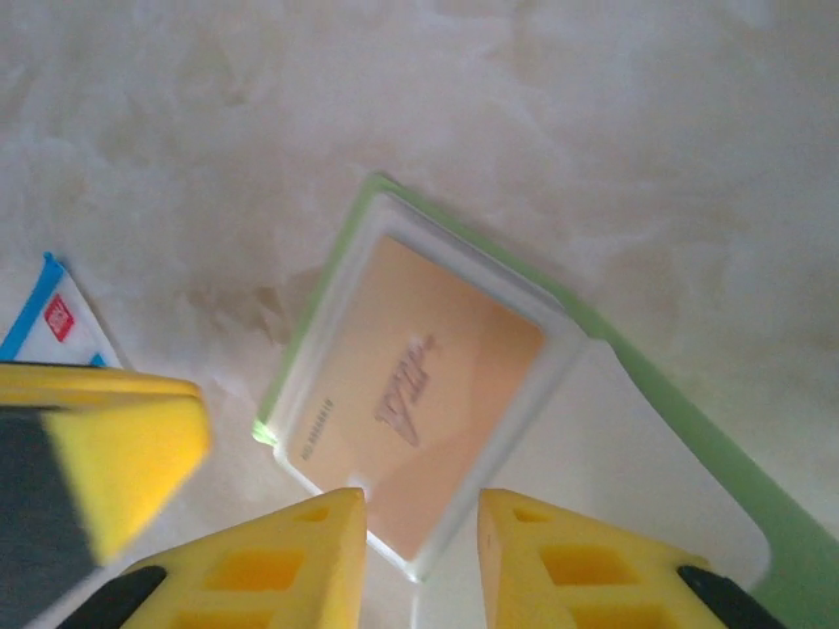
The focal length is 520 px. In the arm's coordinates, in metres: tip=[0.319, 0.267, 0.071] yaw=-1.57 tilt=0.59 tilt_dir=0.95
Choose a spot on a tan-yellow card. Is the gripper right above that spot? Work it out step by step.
Tan-yellow card: at (424, 370)
Where the gripper would land: (522, 421)
Gap right in the picture ≈ -0.031 m
Gap up in the picture ≈ 0.012 m
Picture right, in the arm's axes = (cos(yaw), sin(yaw)) = (cos(-1.57), sin(-1.57)) = (0.001, -1.000)
Picture up, in the arm's axes = (-sin(yaw), cos(yaw)) = (1.000, 0.001)
Move = gap right × picture right + gap up × picture up = -0.031 × (0.001, -1.000) + 0.012 × (1.000, 0.001) = (0.012, 0.031) m
Target = tip + move = (0.319, 0.267) + (0.012, 0.031) = (0.331, 0.298) m
Length of the move = √(0.012² + 0.031²) = 0.033 m
Lined up (within 0.02 m)? 0.033 ≥ 0.02, so no
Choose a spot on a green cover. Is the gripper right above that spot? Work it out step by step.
Green cover: at (800, 586)
Where the gripper would land: (522, 421)
Gap right in the picture ≈ 0.068 m
Gap up in the picture ≈ -0.031 m
Picture right, in the arm's axes = (cos(yaw), sin(yaw)) = (cos(-1.57), sin(-1.57)) = (0.001, -1.000)
Picture up, in the arm's axes = (-sin(yaw), cos(yaw)) = (1.000, 0.001)
Move = gap right × picture right + gap up × picture up = 0.068 × (0.001, -1.000) + (-0.031) × (1.000, 0.001) = (-0.031, -0.068) m
Target = tip + move = (0.319, 0.267) + (-0.031, -0.068) = (0.288, 0.199) m
Length of the move = √((-0.031)² + (-0.068)²) = 0.075 m
Lined up (within 0.02 m)? 0.075 ≥ 0.02, so no
